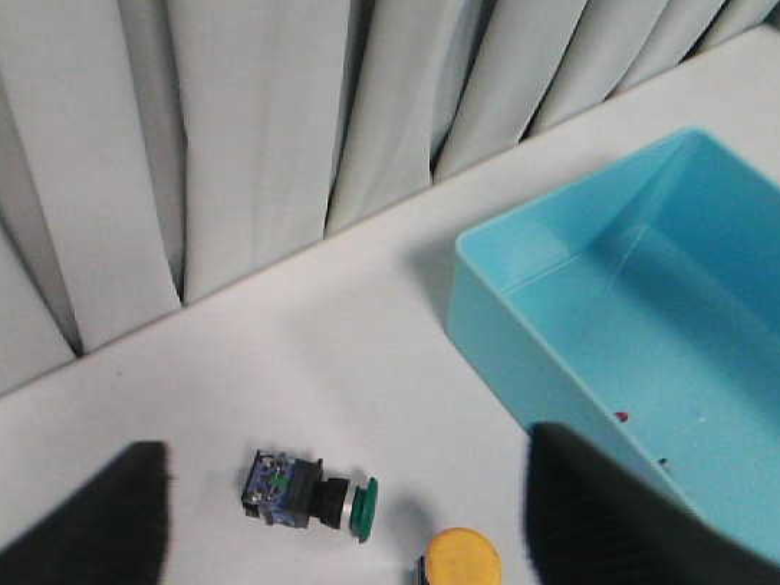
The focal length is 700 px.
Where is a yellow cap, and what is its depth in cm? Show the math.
Pixel: (460, 559)
Edges: (425, 568), (500, 568)
Size in pixels = 500 − 425 = 75 px
Physical size ≈ 3.7 cm
Depth = focal length × physical size ÷ size in pixels = 700 × 3.7 ÷ 75 = 34.5 cm
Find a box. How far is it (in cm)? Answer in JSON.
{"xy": [648, 295], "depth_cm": 54.6}
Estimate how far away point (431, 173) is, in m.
0.61
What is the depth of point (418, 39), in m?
0.42
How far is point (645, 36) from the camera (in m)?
0.62
